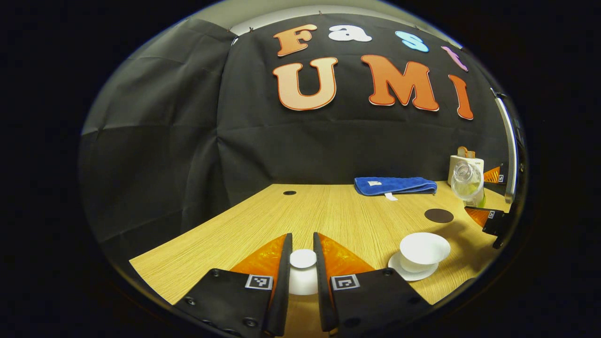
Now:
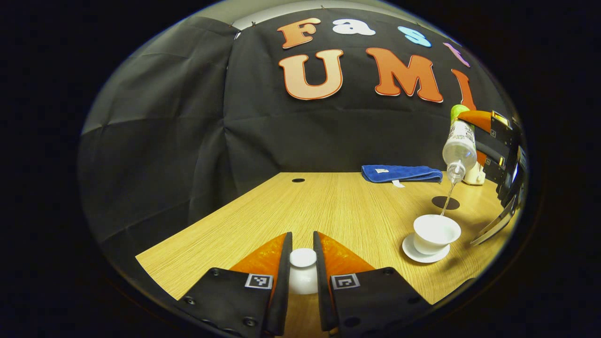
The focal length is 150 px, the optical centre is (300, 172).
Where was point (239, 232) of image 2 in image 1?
[226, 245]
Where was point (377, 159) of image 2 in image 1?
[370, 171]
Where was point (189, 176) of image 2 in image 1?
[182, 186]
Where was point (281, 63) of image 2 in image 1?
[275, 71]
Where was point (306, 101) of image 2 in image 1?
[299, 111]
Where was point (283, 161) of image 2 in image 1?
[275, 172]
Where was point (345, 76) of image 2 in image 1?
[339, 85]
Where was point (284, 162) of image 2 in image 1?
[276, 173]
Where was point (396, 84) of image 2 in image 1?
[390, 93]
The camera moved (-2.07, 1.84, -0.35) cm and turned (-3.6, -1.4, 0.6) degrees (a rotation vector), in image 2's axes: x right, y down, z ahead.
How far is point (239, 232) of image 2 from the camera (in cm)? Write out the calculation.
In image 1: (226, 245)
Lens distortion: too large to triangulate
Estimated depth: about 27.0 cm
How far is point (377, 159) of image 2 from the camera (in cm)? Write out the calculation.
In image 1: (370, 171)
Lens distortion: too large to triangulate
Estimated depth: about 62.4 cm
